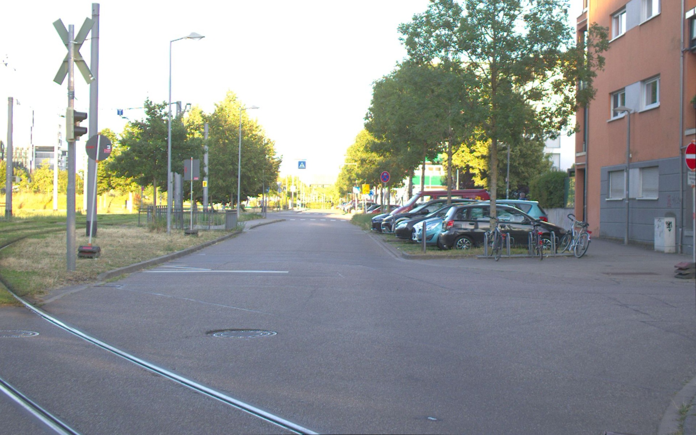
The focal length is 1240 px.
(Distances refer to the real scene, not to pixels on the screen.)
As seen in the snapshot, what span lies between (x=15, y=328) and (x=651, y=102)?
99.1ft

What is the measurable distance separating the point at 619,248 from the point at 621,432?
1174 inches

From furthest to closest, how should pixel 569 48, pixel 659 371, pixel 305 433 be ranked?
1. pixel 569 48
2. pixel 659 371
3. pixel 305 433

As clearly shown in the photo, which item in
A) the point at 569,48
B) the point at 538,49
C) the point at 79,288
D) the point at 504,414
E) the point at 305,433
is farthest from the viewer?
the point at 538,49

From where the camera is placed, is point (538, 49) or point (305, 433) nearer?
point (305, 433)

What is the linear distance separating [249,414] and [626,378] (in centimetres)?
394

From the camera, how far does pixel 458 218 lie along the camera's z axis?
37.1 m

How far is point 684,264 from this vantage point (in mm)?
30287

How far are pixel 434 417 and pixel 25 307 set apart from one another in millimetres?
8821

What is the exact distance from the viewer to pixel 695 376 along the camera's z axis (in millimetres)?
11533

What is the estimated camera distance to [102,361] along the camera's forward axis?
36.7ft

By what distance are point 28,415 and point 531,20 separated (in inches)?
1027

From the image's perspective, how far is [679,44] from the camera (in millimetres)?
37109

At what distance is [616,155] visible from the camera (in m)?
45.2

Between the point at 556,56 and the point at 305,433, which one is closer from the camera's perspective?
the point at 305,433

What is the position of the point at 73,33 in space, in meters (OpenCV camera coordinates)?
(-5.10, -3.33, 23.23)

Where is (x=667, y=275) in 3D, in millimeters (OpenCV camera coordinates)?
(7119, 1375, 27478)

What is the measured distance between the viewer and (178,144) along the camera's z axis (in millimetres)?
48997

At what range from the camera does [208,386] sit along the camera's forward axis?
1010 cm

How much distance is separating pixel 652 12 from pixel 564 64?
9203 mm

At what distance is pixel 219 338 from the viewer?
13.4 meters

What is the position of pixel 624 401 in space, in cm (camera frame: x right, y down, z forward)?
(224, 150, 998)

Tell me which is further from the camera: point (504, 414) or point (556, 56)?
point (556, 56)
